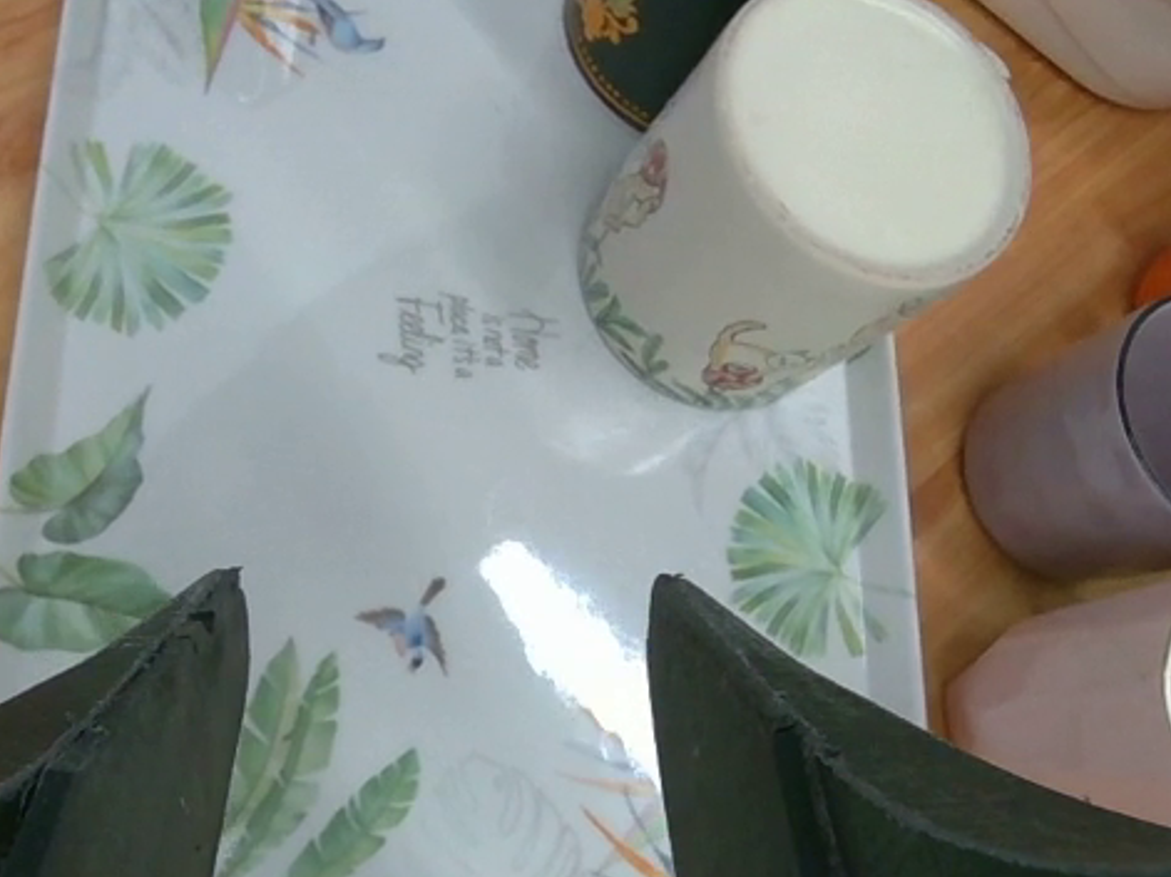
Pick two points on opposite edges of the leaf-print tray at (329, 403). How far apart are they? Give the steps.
Real span ≈ 30.9 cm
Edges: (3, 432), (898, 432)
Apparent span = 898 - 3 = 895 px
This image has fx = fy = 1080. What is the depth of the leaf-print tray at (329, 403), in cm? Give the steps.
Distance from the camera = focal length * real span / apparent span = 1080 * 30.9 / 895 = 37.3 cm
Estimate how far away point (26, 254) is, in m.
0.34
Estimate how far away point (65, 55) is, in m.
0.37
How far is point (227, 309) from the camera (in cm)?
36.6
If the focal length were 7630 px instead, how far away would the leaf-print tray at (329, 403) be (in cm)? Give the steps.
Distance from the camera = focal length * real span / apparent span = 7630 * 30.9 / 895 = 263.4 cm
